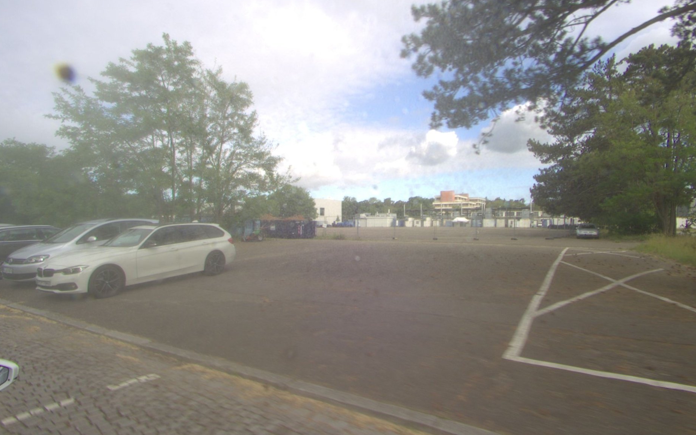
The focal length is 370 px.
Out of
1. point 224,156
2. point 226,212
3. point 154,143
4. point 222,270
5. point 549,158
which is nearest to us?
point 222,270

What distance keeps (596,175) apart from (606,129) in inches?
226

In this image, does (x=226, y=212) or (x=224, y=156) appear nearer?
(x=226, y=212)

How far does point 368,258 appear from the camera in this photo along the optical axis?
12.8 metres

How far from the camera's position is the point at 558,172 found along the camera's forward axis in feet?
126

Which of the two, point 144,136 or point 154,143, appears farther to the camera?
point 154,143

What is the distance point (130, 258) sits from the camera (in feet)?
26.5

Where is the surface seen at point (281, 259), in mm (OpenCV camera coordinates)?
(-2370, 1444, 13084)

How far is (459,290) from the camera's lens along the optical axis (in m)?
7.71

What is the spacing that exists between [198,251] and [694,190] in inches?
1447

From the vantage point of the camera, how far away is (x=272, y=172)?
23.6 m

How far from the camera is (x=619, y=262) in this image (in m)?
11.8

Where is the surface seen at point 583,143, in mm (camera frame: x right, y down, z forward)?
(26188, -7879, 41395)

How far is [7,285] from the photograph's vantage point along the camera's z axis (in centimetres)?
918

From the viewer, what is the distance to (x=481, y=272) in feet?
31.7

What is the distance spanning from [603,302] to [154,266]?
9.20m

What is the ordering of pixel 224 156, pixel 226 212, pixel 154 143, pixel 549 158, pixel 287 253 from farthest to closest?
pixel 549 158 > pixel 224 156 > pixel 226 212 > pixel 154 143 > pixel 287 253

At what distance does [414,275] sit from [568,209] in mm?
42560

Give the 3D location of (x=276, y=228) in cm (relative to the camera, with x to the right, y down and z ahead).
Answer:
(-644, 95, 3296)

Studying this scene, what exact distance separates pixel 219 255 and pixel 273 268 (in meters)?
1.62

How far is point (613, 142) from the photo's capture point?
1199 inches

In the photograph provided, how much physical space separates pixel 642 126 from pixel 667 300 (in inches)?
1265

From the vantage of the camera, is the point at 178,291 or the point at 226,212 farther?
the point at 226,212
